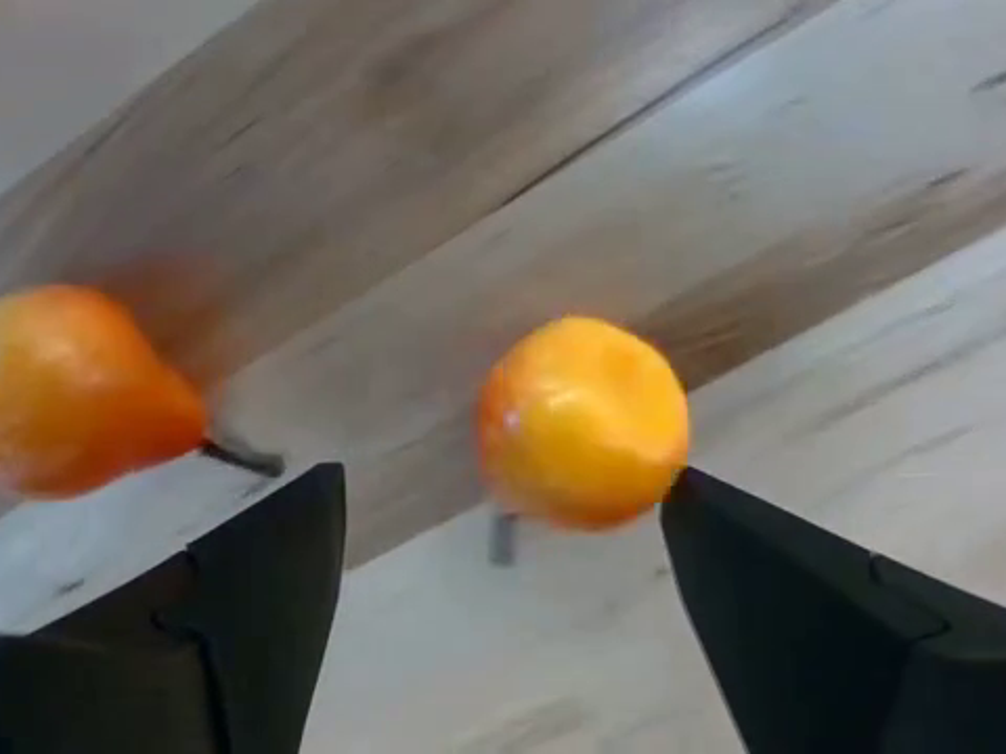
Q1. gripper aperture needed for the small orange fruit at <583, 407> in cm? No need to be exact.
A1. 3 cm.

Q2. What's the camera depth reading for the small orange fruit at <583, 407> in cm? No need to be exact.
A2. 9 cm.

